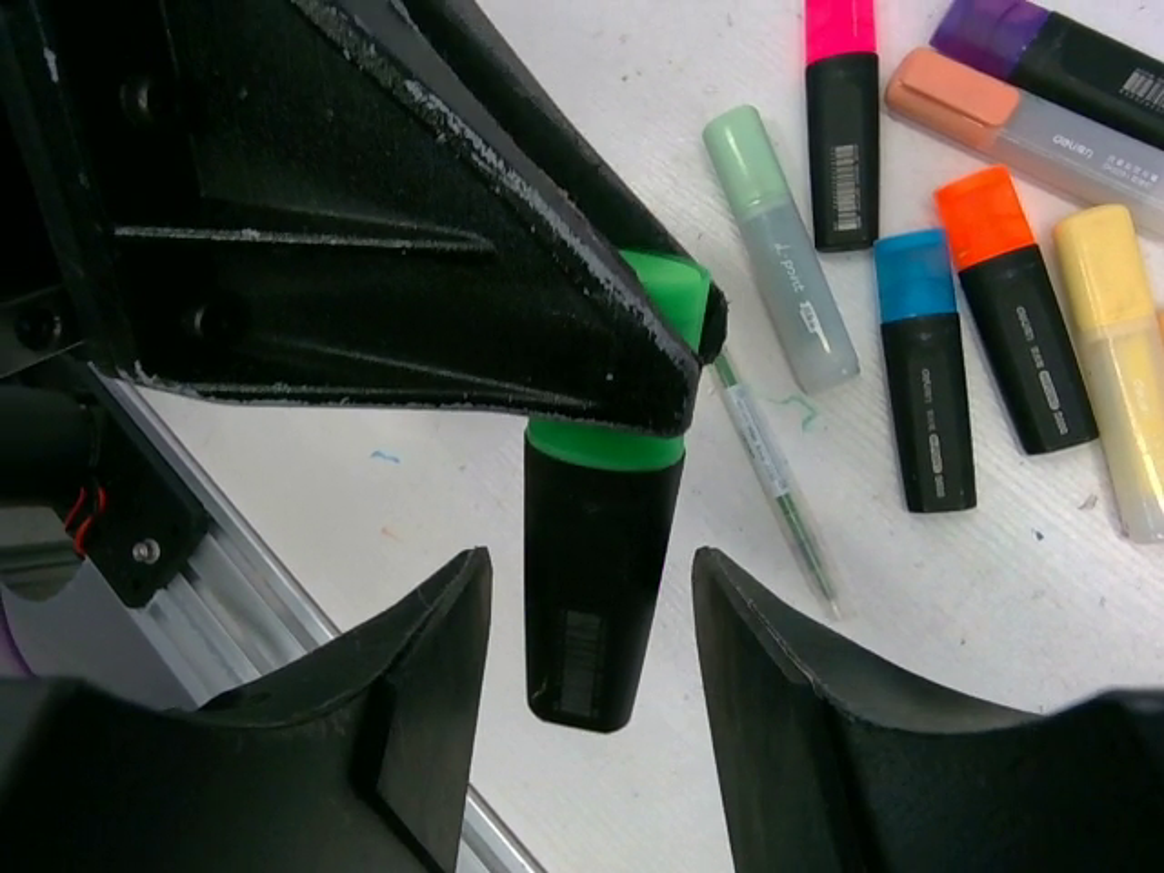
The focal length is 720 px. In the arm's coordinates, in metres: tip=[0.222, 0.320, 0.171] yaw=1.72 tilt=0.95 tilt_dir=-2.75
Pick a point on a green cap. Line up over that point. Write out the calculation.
Green cap: at (737, 140)
Going straight down, the gripper lands at: (589, 533)
Offset right in the picture ≈ 0.014 m
Offset up in the picture ≈ 0.145 m
Picture right, in the arm's axes = (cos(yaw), sin(yaw)) = (cos(1.72), sin(1.72)) = (-0.149, 0.989)
Picture up, in the arm's axes = (-sin(yaw), cos(yaw)) = (-0.989, -0.149)
Move = offset right × picture right + offset up × picture up = 0.014 × (-0.149, 0.989) + 0.145 × (-0.989, -0.149) = (-0.145, -0.008) m
Goal = tip + move = (0.222, 0.320) + (-0.145, -0.008) = (0.077, 0.312) m
Length of the move = √((-0.145)² + (-0.008)²) = 0.145 m
Already lined up (within 0.02 m)? 0.145 ≥ 0.02, so no
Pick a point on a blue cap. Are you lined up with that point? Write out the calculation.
Blue cap: at (915, 273)
Going straight down, the gripper lands at: (589, 533)
Offset right in the picture ≈ 0.078 m
Offset up in the picture ≈ 0.086 m
Picture right, in the arm's axes = (cos(yaw), sin(yaw)) = (cos(1.72), sin(1.72)) = (-0.149, 0.989)
Picture up, in the arm's axes = (-sin(yaw), cos(yaw)) = (-0.989, -0.149)
Move = offset right × picture right + offset up × picture up = 0.078 × (-0.149, 0.989) + 0.086 × (-0.989, -0.149) = (-0.097, 0.064) m
Goal = tip + move = (0.222, 0.320) + (-0.097, 0.064) = (0.125, 0.384) m
Length of the move = √((-0.097)² + 0.064²) = 0.116 m
Lined up (within 0.02 m)? 0.116 ≥ 0.02, so no
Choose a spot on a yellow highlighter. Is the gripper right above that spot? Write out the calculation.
Yellow highlighter: at (1121, 346)
Going straight down, the gripper lands at: (589, 533)
Offset right in the picture ≈ 0.143 m
Offset up in the picture ≈ 0.055 m
Picture right, in the arm's axes = (cos(yaw), sin(yaw)) = (cos(1.72), sin(1.72)) = (-0.149, 0.989)
Picture up, in the arm's axes = (-sin(yaw), cos(yaw)) = (-0.989, -0.149)
Move = offset right × picture right + offset up × picture up = 0.143 × (-0.149, 0.989) + 0.055 × (-0.989, -0.149) = (-0.076, 0.133) m
Goal = tip + move = (0.222, 0.320) + (-0.076, 0.133) = (0.146, 0.453) m
Length of the move = √((-0.076)² + 0.133²) = 0.153 m
Lined up (within 0.02 m)? 0.153 ≥ 0.02, so no
